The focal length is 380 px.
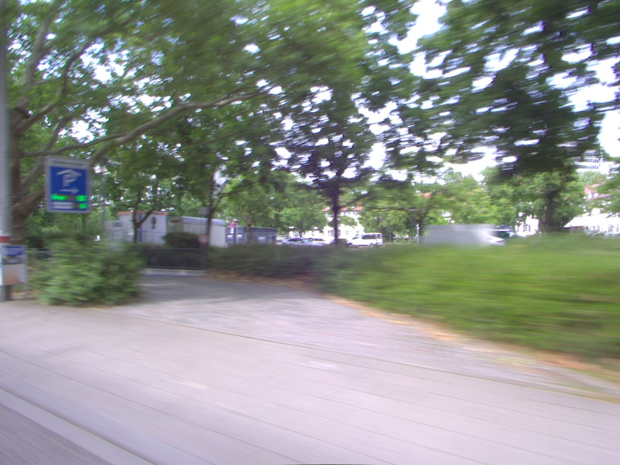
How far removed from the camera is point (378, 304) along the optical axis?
24.4 ft

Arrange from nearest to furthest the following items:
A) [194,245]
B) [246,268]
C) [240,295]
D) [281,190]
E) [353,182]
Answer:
[240,295] → [246,268] → [353,182] → [194,245] → [281,190]

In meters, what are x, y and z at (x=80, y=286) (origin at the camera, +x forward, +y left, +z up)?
(8.49, 4.99, -1.13)

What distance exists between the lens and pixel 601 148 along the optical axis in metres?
14.9

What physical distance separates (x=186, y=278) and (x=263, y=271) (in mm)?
3425

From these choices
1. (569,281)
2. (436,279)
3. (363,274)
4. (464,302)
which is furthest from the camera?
(363,274)

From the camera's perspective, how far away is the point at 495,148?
424 inches

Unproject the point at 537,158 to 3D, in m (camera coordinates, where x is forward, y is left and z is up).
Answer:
(12.20, -7.47, 2.35)

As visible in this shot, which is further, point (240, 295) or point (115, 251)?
point (240, 295)

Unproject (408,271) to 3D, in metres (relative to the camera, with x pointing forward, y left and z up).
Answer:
(7.65, -2.00, -0.76)

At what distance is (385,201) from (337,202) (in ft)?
24.4

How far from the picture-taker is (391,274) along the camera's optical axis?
7.89 metres

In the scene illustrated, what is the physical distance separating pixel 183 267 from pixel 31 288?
749cm

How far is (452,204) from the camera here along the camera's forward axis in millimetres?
27147

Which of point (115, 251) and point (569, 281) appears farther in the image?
point (115, 251)

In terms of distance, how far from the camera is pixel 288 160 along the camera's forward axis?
18.8 m

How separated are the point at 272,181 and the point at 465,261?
63.5ft

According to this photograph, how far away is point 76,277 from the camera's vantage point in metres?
8.66

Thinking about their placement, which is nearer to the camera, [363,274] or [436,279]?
[436,279]

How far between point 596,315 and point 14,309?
10.0 metres

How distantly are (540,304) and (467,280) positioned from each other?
1.70 metres

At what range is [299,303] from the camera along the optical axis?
335 inches

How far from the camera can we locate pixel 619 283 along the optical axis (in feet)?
13.0
